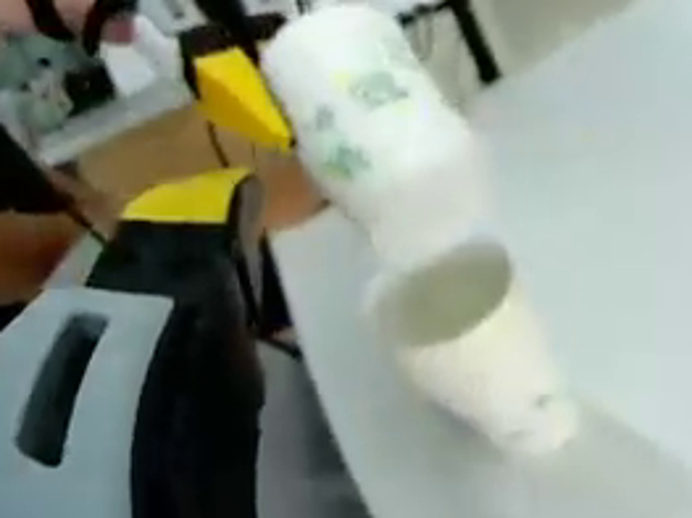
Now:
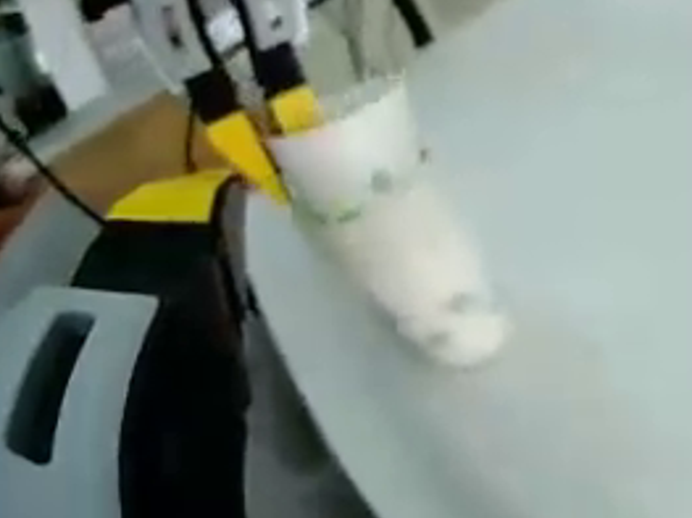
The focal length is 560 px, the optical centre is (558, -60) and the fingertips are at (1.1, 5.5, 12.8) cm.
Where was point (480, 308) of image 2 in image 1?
[552, 402]
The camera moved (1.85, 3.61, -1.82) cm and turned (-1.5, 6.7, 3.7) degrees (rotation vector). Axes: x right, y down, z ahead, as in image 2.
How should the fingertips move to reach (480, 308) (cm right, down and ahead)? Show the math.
Same point in image 1: (552, 402)
Lens distortion: too large to triangulate
Estimated depth ≈ 21.7 cm
Right of the camera ≈ -3.6 cm
Down from the camera ≈ 17.1 cm
Offset = (right, down, depth) − fingertips = (-3.6, 17.1, 21.7) − (1.1, 5.5, 12.8) = (-4.7, 11.6, 8.9) cm
Between the fingers? no
